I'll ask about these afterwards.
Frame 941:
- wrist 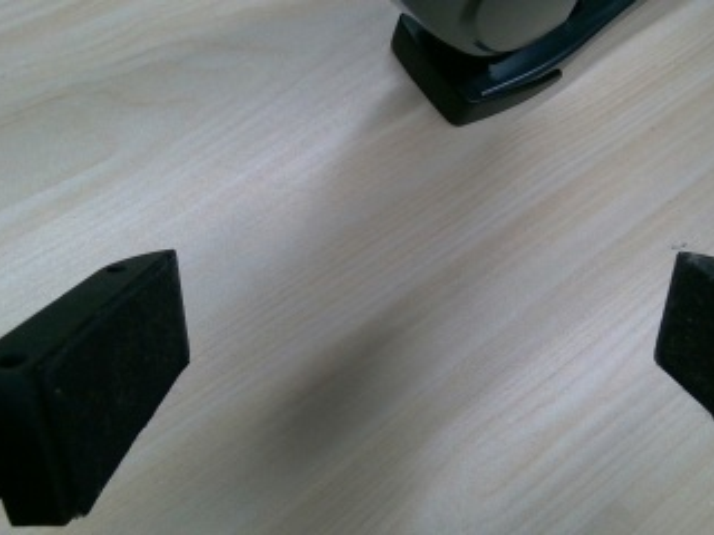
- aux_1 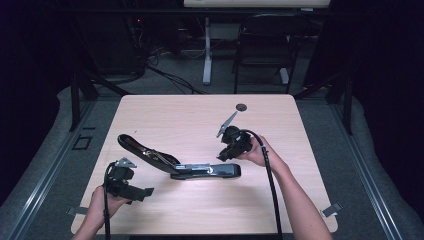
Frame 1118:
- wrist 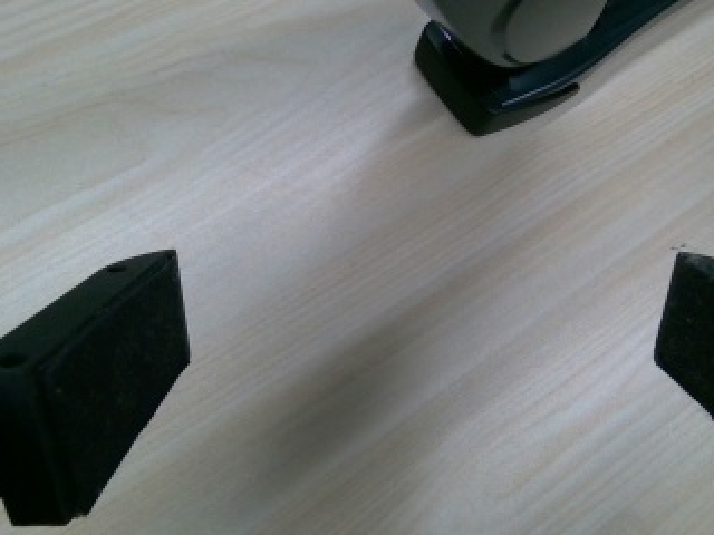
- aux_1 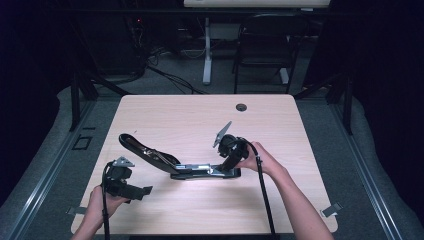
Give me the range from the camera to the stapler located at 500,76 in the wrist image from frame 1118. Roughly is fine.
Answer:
It's 18 cm away.
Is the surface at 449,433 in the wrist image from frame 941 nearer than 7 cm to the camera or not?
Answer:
No.
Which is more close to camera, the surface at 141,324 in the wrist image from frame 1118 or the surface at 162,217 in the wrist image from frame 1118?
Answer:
Going with the surface at 141,324 in the wrist image from frame 1118.
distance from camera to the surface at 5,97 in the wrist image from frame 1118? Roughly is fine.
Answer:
Close to 18 cm.
